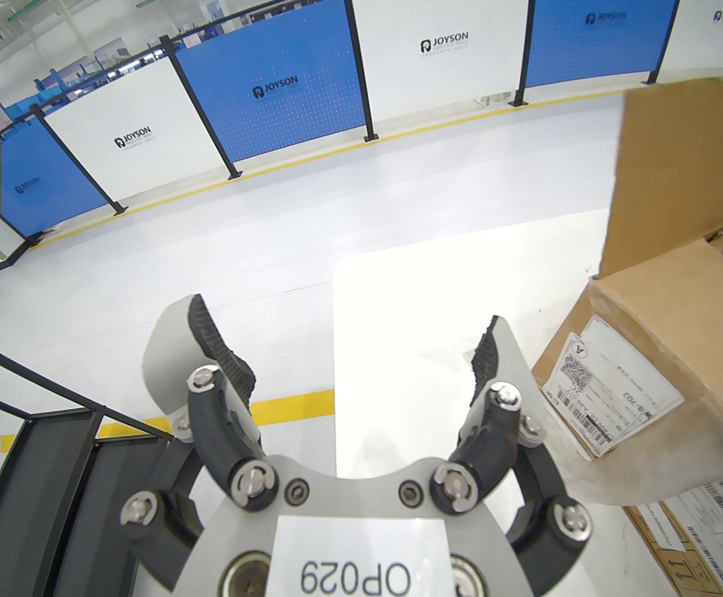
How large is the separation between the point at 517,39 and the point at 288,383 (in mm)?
3055

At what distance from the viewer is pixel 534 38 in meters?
1.97

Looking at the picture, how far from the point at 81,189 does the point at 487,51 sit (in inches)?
157.73

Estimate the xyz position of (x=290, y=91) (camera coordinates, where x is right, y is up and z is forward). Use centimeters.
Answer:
(-51.1, 179.7, 220.8)

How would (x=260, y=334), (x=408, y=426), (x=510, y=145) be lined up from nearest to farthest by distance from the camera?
(x=408, y=426)
(x=260, y=334)
(x=510, y=145)

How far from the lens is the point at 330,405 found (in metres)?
1.05

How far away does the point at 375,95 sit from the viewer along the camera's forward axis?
2.25 metres

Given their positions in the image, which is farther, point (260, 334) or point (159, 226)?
point (159, 226)

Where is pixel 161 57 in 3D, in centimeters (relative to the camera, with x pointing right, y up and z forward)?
(-150.5, 196.3, 196.7)

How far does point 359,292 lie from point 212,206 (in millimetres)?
2378

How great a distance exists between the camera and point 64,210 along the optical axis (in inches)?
106.13

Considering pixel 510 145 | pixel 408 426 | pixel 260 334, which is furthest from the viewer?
pixel 510 145

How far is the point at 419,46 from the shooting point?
2.02m

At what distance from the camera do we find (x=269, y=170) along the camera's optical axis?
2.52 metres

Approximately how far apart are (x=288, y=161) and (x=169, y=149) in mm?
1135

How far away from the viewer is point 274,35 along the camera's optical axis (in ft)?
6.35

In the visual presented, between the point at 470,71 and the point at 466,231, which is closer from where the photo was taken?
the point at 466,231

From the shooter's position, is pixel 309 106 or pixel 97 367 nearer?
pixel 97 367

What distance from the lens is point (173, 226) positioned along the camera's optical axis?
2238 millimetres

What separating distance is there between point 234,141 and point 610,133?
301.8cm

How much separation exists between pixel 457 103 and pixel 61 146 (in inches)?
145.50

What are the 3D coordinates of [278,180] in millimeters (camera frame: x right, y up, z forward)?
(-626, 1089, 2334)

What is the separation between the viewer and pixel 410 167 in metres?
1.97
